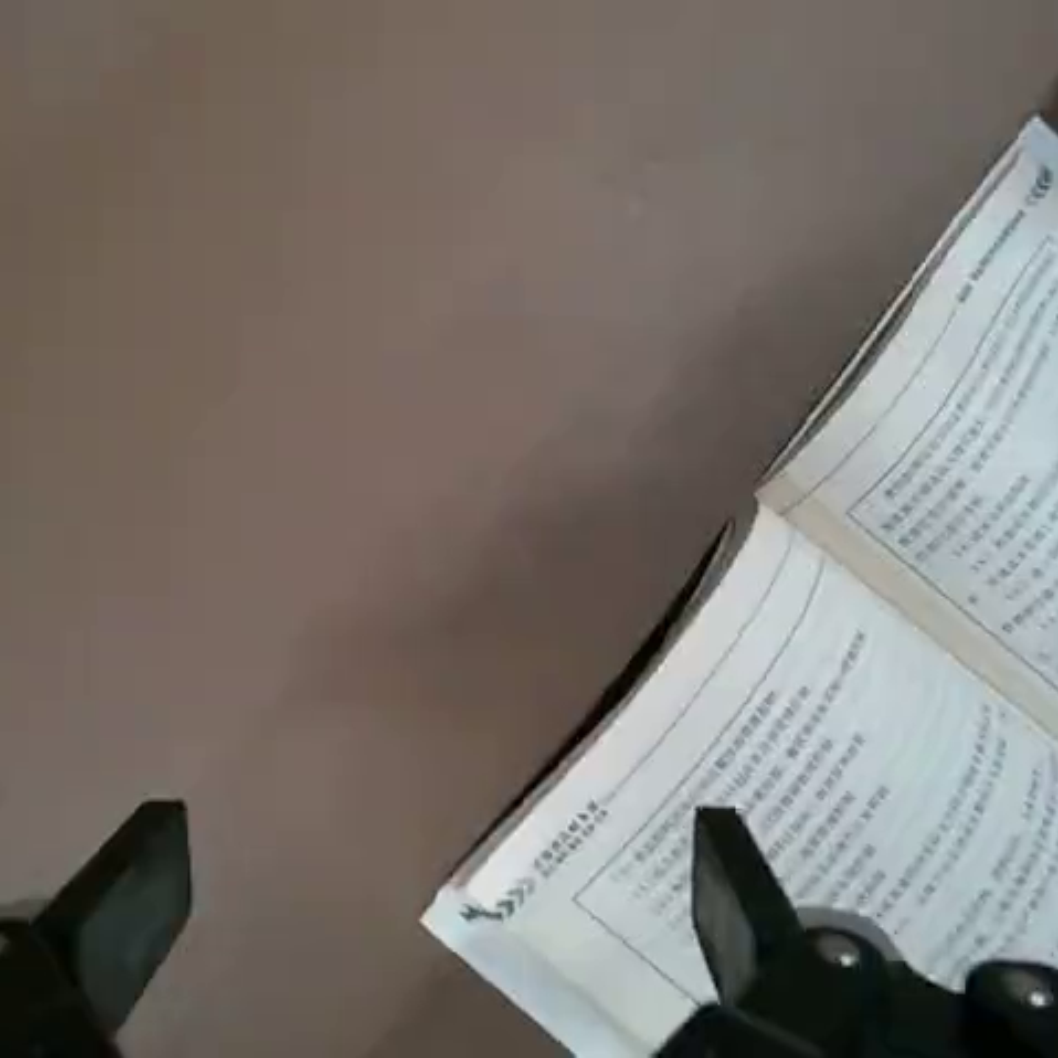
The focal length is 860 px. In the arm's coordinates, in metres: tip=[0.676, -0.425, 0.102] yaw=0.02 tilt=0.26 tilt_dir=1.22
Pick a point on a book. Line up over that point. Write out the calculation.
Book: pixel (922, 665)
Spot straight below the gripper: (438, 746)
Offset right in the image ≈ 0.137 m
Offset up in the image ≈ 0.024 m
Image right, in the arm's axes = (cos(yaw), sin(yaw)) = (cos(0.02), sin(0.02)) = (1.000, 0.020)
Image up, in the arm's axes = (-sin(yaw), cos(yaw)) = (-0.020, 1.000)
Move = offset right × image right + offset up × image up = 0.137 × (1.000, 0.020) + 0.024 × (-0.020, 1.000) = (0.137, 0.027) m
New position = tip + move = (0.676, -0.425) + (0.137, 0.027) = (0.813, -0.398) m
Length of the move = √(0.137² + 0.027²) = 0.140 m
Lined up before moving (within 0.02 m)? 0.140 ≥ 0.02, so no
